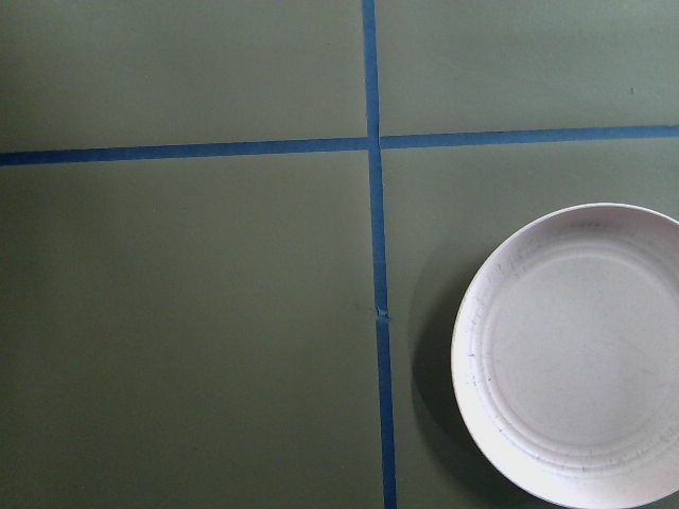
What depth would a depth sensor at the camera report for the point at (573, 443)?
~15.2 inches

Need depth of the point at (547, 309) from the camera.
~15.3 inches

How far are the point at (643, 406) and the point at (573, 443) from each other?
~2.5 inches

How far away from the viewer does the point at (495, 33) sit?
~15.3 inches

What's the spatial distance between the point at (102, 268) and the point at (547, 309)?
~13.8 inches

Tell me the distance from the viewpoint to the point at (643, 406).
~15.3 inches

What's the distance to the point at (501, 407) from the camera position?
~15.1 inches

